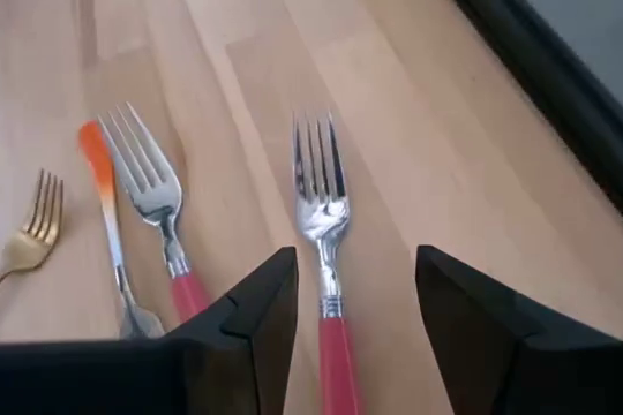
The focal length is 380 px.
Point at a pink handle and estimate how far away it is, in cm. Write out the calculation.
Location: (337, 372)
Edges: (321, 367), (352, 365)
Span in the image = sqrt((352 - 321)^2 + (367 - 365)^2) = 31 px
True span: about 1.3 cm
Depth = focal length * true span / span in the image = 380 * 1.3 / 31 = 15.9 cm
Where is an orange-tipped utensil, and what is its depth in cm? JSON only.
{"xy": [140, 324], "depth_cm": 17.7}
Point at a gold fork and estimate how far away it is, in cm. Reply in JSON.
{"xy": [27, 249], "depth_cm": 20.0}
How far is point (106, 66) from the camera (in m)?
0.252
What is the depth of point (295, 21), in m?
0.251
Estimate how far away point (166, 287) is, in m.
0.185
